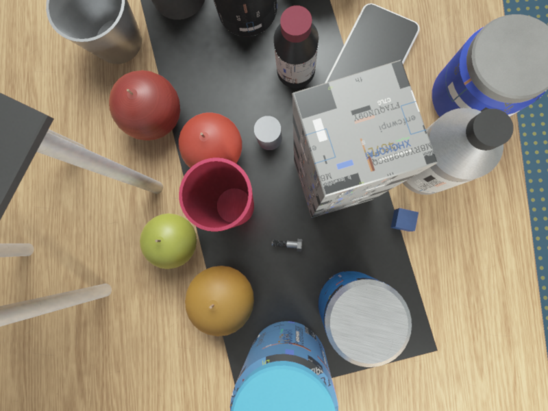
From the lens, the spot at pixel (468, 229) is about 43 centimetres away.
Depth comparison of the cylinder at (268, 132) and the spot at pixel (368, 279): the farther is the cylinder at (268, 132).
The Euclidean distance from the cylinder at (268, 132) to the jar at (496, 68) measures 23 centimetres.
